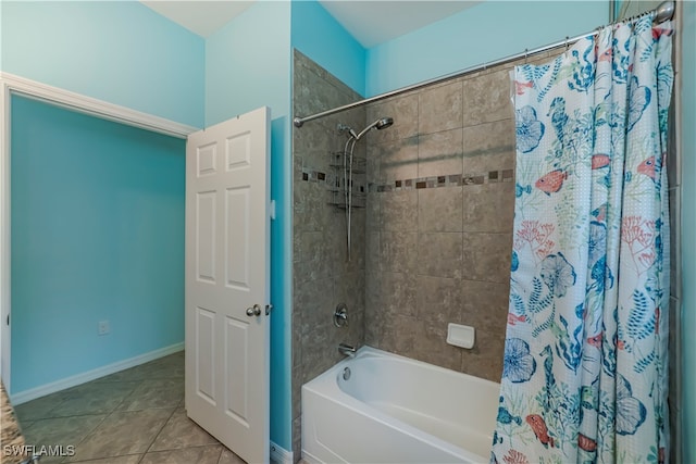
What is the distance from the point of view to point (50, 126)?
2273 millimetres

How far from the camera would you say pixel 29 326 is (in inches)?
87.1

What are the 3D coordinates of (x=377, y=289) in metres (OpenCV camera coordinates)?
(0.23, 0.43, 2.16)

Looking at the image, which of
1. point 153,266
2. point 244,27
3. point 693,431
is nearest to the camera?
point 693,431

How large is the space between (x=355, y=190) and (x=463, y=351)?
1287 millimetres

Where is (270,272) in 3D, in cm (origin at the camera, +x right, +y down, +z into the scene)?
(-43, 22, 159)

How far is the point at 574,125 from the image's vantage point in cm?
89

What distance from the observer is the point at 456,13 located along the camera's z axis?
6.05 ft

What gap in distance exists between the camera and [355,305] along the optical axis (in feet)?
6.92

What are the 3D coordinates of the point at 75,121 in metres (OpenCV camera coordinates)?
(-2.28, -0.93, 2.40)

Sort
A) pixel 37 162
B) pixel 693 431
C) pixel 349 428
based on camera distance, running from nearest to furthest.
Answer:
1. pixel 693 431
2. pixel 349 428
3. pixel 37 162

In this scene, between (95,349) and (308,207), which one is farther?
(95,349)

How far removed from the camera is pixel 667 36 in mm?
795

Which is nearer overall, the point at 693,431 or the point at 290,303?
the point at 693,431

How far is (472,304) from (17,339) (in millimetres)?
3297

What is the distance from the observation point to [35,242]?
2.22 metres

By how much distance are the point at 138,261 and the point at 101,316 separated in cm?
56

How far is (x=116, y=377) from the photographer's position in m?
2.55

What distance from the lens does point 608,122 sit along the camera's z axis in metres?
0.83

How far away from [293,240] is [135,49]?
1565mm

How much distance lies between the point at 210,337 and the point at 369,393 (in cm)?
113

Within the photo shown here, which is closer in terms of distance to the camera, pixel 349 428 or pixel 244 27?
pixel 349 428

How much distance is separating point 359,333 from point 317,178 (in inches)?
47.3
